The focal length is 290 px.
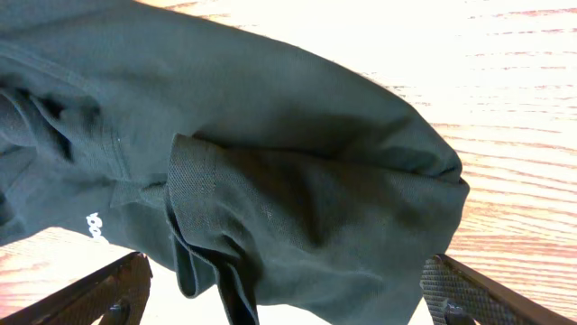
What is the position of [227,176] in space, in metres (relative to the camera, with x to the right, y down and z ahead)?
(-0.028, 0.007, 0.140)

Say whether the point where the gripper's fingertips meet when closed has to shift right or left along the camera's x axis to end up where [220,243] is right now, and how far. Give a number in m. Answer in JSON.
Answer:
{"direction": "left", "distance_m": 0.036}

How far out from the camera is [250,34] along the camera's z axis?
0.578ft

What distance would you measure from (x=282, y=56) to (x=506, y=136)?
0.137 metres

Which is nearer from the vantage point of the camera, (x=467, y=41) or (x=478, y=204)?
(x=467, y=41)

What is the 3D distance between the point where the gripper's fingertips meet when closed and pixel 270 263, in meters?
0.087

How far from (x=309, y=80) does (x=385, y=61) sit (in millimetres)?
45

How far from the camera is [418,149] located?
0.166 m

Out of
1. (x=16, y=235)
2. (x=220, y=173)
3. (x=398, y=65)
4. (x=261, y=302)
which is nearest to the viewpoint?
(x=220, y=173)

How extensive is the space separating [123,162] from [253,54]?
107 mm

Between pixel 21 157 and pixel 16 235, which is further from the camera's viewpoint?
pixel 16 235

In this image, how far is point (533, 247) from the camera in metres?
0.180

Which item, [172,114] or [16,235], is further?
[16,235]

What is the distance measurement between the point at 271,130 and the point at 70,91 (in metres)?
0.134

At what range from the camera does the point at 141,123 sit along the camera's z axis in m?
0.183

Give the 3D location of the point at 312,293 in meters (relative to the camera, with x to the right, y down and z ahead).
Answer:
(0.017, 0.087, 0.190)

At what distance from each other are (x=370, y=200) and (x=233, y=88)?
0.102 m

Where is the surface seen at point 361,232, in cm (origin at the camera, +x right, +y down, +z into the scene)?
(3.9, 3.7, 15.1)

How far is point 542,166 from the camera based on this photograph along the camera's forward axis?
166mm

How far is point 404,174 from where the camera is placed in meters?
0.159

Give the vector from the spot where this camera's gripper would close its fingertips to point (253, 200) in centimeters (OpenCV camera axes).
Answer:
(-1.5, -1.6, 4.5)

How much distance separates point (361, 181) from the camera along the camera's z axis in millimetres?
158

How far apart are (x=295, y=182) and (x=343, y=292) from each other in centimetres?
8.2

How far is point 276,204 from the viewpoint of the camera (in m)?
0.141

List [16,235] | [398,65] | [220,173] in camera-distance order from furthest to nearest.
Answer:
[16,235], [398,65], [220,173]

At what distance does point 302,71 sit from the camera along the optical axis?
0.171 meters

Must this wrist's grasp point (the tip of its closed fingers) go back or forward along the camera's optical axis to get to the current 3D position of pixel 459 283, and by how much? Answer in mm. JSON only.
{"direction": "back", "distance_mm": 19}
